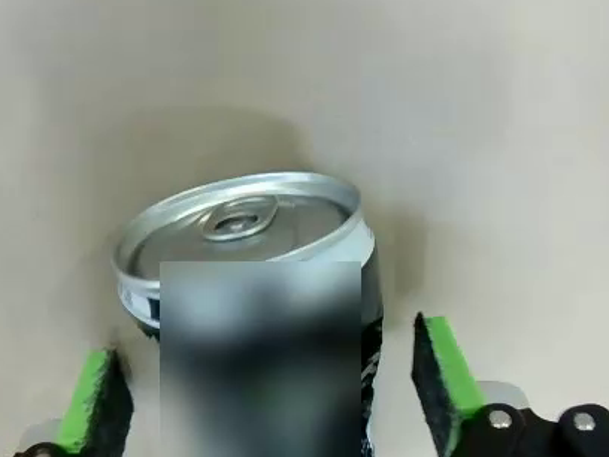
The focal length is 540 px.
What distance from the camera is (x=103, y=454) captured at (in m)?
0.11

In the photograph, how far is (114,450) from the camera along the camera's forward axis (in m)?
0.12

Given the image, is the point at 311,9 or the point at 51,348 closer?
the point at 311,9

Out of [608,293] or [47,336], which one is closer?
[47,336]

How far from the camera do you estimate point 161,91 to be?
0.12 meters

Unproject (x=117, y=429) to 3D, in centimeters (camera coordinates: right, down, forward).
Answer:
(-4.6, 5.1, 12.4)

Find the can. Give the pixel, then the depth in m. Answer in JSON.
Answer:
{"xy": [250, 288], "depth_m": 0.093}

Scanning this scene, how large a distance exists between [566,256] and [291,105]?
110mm

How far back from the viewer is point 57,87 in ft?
0.39

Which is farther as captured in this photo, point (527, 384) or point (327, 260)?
point (527, 384)

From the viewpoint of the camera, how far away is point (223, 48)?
0.403ft

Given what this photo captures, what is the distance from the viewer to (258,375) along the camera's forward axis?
0.10m

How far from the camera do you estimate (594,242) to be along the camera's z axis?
17.4cm

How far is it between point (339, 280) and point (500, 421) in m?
0.04

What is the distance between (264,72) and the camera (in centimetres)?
12.7

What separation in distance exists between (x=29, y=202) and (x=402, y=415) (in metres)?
0.14

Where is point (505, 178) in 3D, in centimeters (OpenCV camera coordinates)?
(6.0, -1.4, 15.5)

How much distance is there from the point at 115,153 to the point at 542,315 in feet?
0.50
